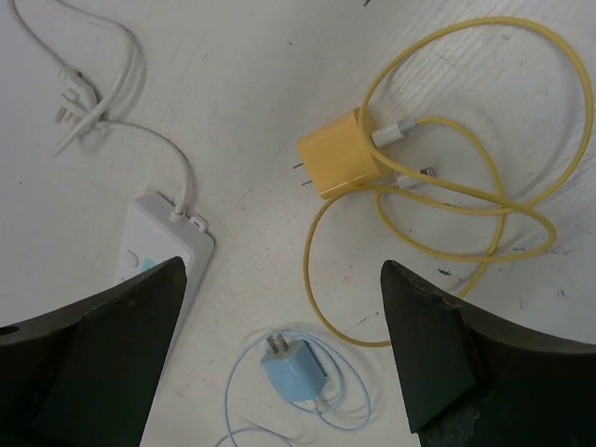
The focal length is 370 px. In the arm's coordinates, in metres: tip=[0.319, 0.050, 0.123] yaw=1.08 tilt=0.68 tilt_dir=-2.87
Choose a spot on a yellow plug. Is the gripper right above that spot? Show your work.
Yellow plug: at (338, 160)
Spot straight below the gripper: (372, 196)
Gap right in the image ≈ -0.013 m
Gap up in the image ≈ 0.027 m
Image right, in the arm's axes = (cos(yaw), sin(yaw)) = (cos(1.08), sin(1.08)) = (0.471, 0.882)
Image up, in the arm's axes = (-sin(yaw), cos(yaw)) = (-0.882, 0.471)
Move = gap right × image right + gap up × image up = -0.013 × (0.471, 0.882) + 0.027 × (-0.882, 0.471) = (-0.030, 0.001) m
New position = tip + move = (0.319, 0.050) + (-0.030, 0.001) = (0.289, 0.051) m
Length of the move = √((-0.030)² + 0.001²) = 0.030 m
Lined up (within 0.02 m)? 0.030 ≥ 0.02, so no
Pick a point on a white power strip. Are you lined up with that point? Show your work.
White power strip: at (154, 239)
Spot straight below the gripper: (372, 196)
Gap right in the image ≈ -0.179 m
Gap up in the image ≈ -0.060 m
Image right, in the arm's axes = (cos(yaw), sin(yaw)) = (cos(1.08), sin(1.08)) = (0.471, 0.882)
Image up, in the arm's axes = (-sin(yaw), cos(yaw)) = (-0.882, 0.471)
Move = gap right × image right + gap up × image up = -0.179 × (0.471, 0.882) + (-0.060) × (-0.882, 0.471) = (-0.031, -0.186) m
New position = tip + move = (0.319, 0.050) + (-0.031, -0.186) = (0.288, -0.136) m
Length of the move = √((-0.031)² + (-0.186)²) = 0.189 m
Lined up (within 0.02 m)? 0.189 ≥ 0.02, so no
